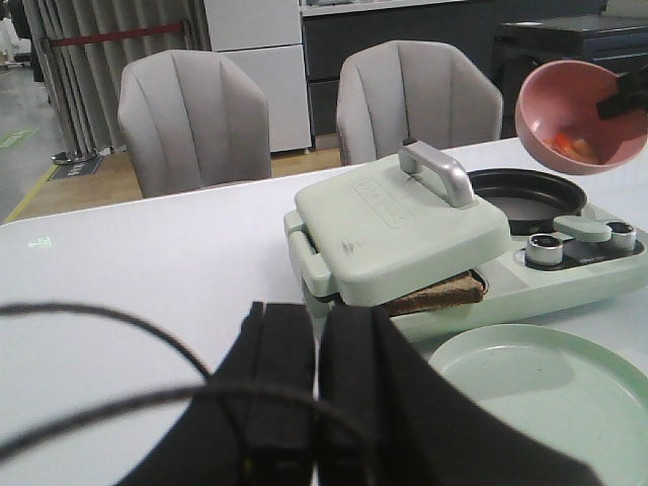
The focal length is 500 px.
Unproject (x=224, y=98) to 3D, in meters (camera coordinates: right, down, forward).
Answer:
(-0.350, -0.424, 1.733)

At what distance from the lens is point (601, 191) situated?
2.575 feet

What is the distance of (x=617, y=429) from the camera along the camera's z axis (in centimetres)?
38.0

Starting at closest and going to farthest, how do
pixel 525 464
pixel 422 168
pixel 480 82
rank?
pixel 525 464 → pixel 422 168 → pixel 480 82

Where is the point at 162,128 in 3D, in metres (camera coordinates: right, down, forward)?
(-0.544, -0.309, 1.671)

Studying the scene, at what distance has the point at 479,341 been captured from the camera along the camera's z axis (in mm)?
467

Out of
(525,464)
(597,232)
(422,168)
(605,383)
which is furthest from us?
(422,168)

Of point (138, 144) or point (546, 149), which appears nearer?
point (546, 149)

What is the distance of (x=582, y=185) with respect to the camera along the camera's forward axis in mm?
810

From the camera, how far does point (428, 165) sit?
502 millimetres

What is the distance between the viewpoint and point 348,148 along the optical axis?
1367 mm

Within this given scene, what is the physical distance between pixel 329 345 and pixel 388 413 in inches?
0.84

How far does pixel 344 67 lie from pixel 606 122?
38.99 inches

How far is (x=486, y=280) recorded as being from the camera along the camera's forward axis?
18.90 inches

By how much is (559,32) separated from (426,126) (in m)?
0.97

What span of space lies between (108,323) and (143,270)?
11.6cm

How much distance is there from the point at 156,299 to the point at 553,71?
1.706ft

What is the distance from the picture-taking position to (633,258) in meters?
0.49

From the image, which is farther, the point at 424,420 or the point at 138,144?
the point at 138,144

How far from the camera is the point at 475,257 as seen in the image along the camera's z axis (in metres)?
0.44

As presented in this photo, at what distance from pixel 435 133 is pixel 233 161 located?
2.428 ft

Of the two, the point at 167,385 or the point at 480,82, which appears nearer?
the point at 167,385

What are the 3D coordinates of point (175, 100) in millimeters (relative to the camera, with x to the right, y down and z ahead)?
(-508, -407, 1698)
